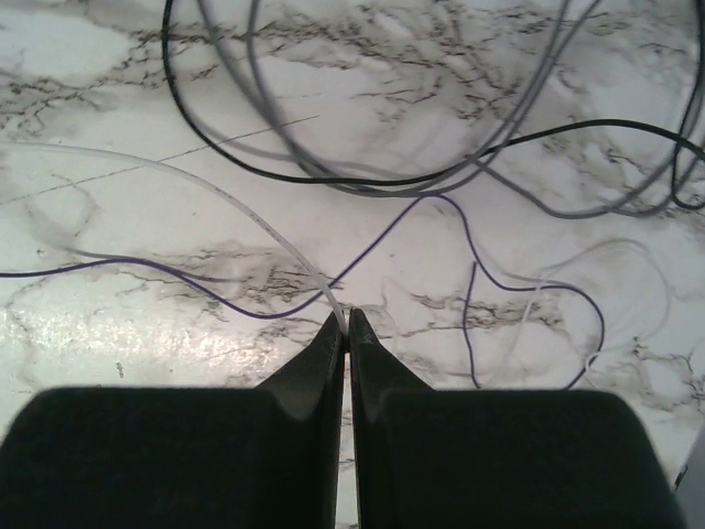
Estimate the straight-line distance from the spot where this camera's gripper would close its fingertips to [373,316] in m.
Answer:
0.10

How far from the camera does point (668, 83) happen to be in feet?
0.78

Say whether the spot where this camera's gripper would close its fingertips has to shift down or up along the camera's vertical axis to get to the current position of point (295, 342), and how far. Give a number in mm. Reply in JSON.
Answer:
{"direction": "down", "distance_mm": 23}

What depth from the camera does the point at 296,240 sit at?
221 mm

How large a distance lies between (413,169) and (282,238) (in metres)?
0.08

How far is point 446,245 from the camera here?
0.24 m

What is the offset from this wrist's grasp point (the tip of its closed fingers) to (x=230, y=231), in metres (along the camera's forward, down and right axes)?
(0.064, -0.035, -0.055)

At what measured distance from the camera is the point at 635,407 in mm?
305

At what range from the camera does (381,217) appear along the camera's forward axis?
226mm

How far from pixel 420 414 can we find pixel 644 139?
281 millimetres

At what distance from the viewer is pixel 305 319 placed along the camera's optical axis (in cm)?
23.4

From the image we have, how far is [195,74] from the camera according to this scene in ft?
0.62

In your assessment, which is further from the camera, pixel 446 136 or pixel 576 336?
pixel 576 336

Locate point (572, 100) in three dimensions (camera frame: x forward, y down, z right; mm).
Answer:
(230, -89, 117)

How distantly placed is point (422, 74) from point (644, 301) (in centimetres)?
20.7

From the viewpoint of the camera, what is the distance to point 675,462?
33.1cm

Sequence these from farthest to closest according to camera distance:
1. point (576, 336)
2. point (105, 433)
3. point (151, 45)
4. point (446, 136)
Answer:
point (576, 336), point (446, 136), point (151, 45), point (105, 433)

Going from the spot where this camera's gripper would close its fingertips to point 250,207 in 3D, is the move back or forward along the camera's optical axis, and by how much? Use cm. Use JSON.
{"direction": "forward", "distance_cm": 6.2}

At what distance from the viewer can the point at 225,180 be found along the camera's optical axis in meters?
0.20

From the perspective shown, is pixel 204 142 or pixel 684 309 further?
pixel 684 309

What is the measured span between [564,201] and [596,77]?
0.07m

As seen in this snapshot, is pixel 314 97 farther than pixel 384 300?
No

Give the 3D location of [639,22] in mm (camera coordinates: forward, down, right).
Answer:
(225, -128, 150)

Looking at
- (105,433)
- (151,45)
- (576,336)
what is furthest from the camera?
(576,336)

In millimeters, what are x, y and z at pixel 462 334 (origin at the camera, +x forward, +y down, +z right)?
(257, 40, 64)

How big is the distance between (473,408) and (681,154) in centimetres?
29.8
